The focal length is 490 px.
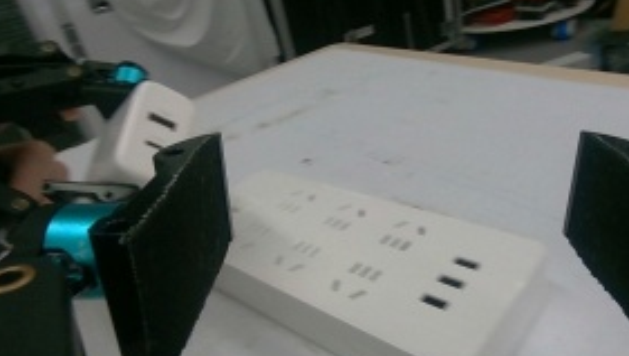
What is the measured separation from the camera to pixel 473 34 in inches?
115.26

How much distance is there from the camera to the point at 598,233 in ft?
0.31

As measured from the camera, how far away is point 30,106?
0.25 metres

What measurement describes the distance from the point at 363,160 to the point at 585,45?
2682mm

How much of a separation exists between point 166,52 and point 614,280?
6.536 ft

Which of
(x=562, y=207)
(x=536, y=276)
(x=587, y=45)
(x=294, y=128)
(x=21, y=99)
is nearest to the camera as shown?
(x=536, y=276)

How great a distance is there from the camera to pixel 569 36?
2.71 metres

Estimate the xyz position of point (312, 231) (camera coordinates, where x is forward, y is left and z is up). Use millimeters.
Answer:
(277, 1, -30)

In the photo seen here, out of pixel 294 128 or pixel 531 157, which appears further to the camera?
pixel 294 128

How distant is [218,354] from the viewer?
0.25 meters

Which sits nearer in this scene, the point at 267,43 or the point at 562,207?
the point at 562,207

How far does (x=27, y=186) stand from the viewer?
274 mm

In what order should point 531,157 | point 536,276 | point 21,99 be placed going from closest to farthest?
point 536,276
point 21,99
point 531,157

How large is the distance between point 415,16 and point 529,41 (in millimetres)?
1132

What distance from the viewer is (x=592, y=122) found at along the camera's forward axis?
0.37 m

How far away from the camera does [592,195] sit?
9.7 cm

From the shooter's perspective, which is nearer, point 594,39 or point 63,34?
point 63,34

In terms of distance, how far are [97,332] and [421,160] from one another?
0.827 ft

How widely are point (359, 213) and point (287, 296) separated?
0.07 meters

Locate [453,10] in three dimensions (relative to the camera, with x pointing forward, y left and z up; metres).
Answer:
(2.616, -0.762, 0.918)

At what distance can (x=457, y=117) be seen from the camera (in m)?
0.43

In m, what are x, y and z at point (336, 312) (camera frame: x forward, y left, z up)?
(0.215, -0.010, -0.060)
